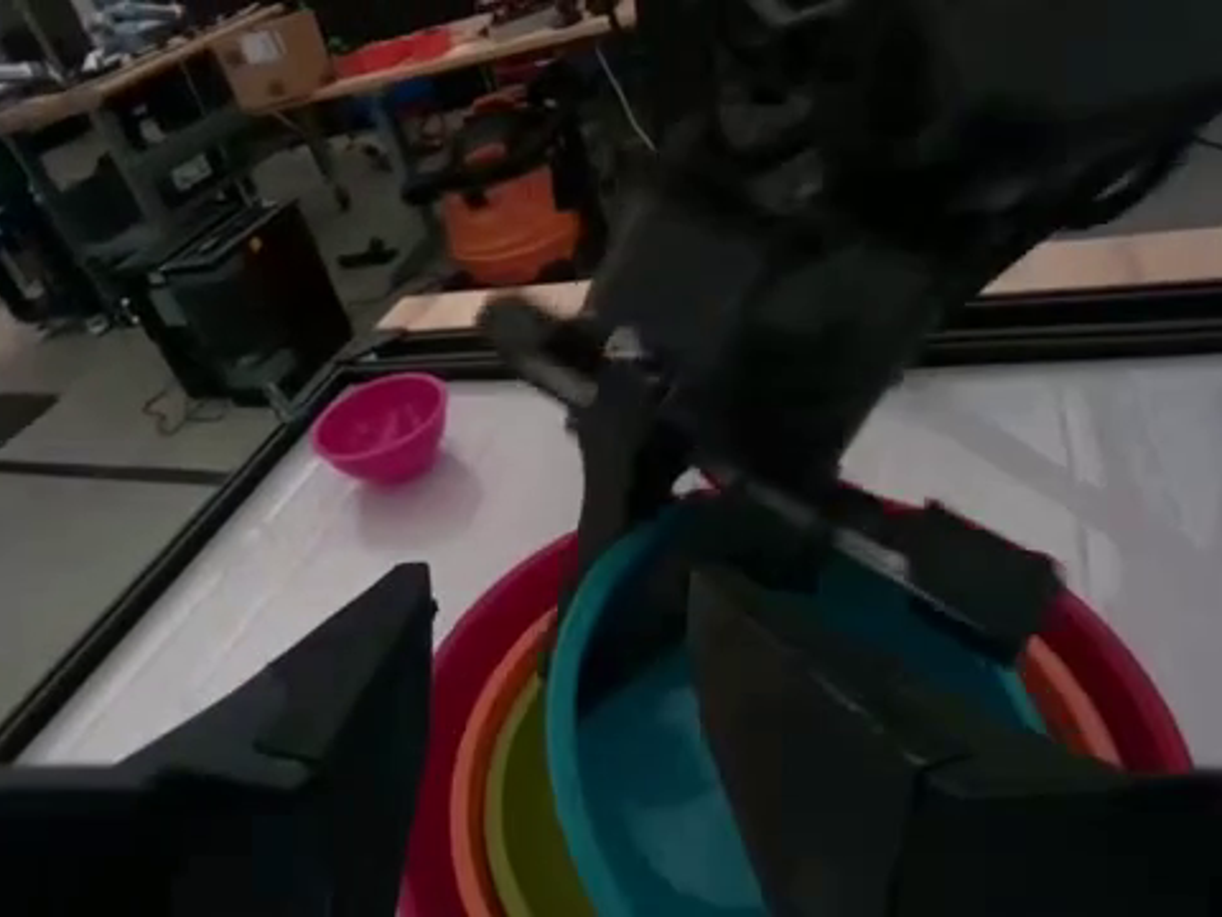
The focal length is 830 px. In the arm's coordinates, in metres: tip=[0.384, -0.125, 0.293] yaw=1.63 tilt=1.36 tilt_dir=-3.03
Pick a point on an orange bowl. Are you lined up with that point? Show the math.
Orange bowl: at (477, 767)
Spot straight below the gripper: below the image
Offset right in the image ≈ -0.066 m
Offset up in the image ≈ 0.127 m
Image right, in the arm's axes = (cos(yaw), sin(yaw)) = (cos(1.63), sin(1.63)) = (-0.059, 0.998)
Image up, in the arm's axes = (-sin(yaw), cos(yaw)) = (-0.998, -0.059)
Move = offset right * image right + offset up * image up = -0.066 * (-0.059, 0.998) + 0.127 * (-0.998, -0.059) = (-0.123, -0.073) m
Goal = tip + move = (0.384, -0.125) + (-0.123, -0.073) = (0.261, -0.198) m
Length of the move = sqrt((-0.123)^2 + (-0.073)^2) = 0.143 m
Lined up (within 0.02 m)? 0.143 >= 0.02, so no
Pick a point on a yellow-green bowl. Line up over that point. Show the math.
Yellow-green bowl: at (520, 829)
Spot straight below the gripper: below the image
Offset right in the image ≈ -0.050 m
Offset up in the image ≈ 0.103 m
Image right, in the arm's axes = (cos(yaw), sin(yaw)) = (cos(1.63), sin(1.63)) = (-0.059, 0.998)
Image up, in the arm's axes = (-sin(yaw), cos(yaw)) = (-0.998, -0.059)
Move = offset right * image right + offset up * image up = -0.050 * (-0.059, 0.998) + 0.103 * (-0.998, -0.059) = (-0.100, -0.056) m
Goal = tip + move = (0.384, -0.125) + (-0.100, -0.056) = (0.284, -0.181) m
Length of the move = sqrt((-0.100)^2 + (-0.056)^2) = 0.115 m
Already lined up (within 0.02 m)? 0.115 >= 0.02, so no
